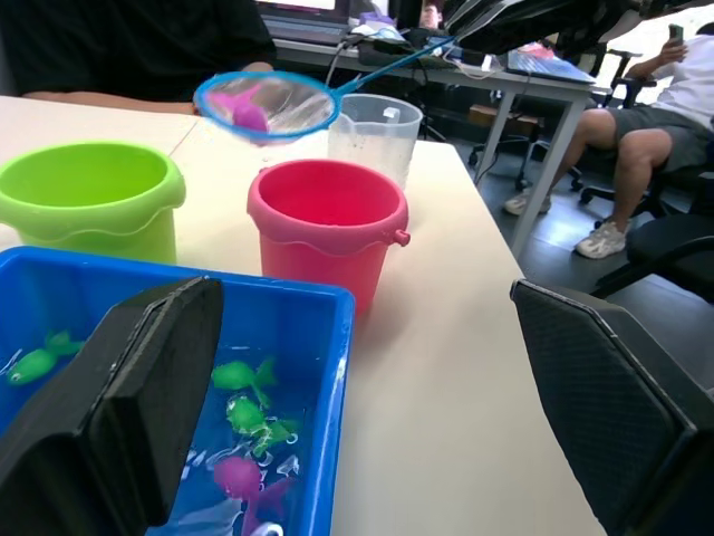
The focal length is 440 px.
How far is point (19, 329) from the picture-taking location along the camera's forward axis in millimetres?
231

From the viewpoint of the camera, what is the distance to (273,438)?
0.215 meters

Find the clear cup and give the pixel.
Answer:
[373, 134]

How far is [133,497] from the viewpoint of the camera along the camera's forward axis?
61 mm

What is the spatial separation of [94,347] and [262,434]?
0.552 ft

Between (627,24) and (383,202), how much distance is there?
0.181 metres

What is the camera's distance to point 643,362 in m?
0.062

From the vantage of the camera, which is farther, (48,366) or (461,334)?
(461,334)

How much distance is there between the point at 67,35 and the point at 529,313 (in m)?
1.095

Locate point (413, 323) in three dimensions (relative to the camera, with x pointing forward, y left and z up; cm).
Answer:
(32.9, -4.2, -4.0)

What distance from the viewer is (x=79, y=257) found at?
0.230 m

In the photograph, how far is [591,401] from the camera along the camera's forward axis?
6.9cm

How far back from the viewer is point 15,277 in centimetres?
22.4

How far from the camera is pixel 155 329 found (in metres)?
0.065

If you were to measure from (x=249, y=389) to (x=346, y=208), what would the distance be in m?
0.169

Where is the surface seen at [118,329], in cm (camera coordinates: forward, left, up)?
(6.5, 3.6, -0.9)

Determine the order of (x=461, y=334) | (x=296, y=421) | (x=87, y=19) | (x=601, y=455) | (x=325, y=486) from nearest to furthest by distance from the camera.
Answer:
(x=601, y=455) → (x=325, y=486) → (x=296, y=421) → (x=461, y=334) → (x=87, y=19)

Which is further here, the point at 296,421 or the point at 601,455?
the point at 296,421
